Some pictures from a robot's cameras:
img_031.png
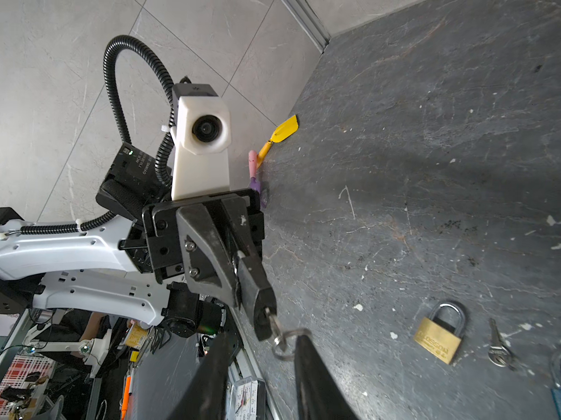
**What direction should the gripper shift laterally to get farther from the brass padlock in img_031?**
left

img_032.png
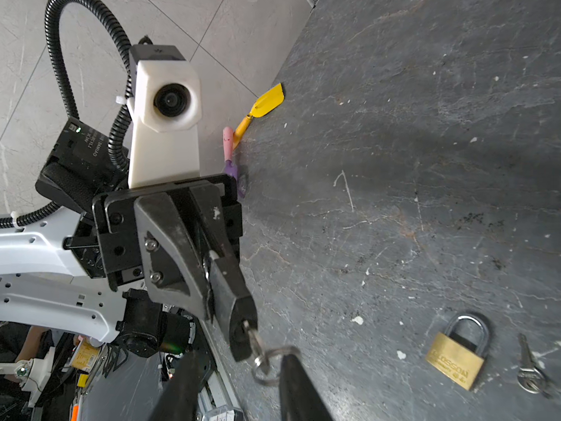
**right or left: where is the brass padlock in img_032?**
right

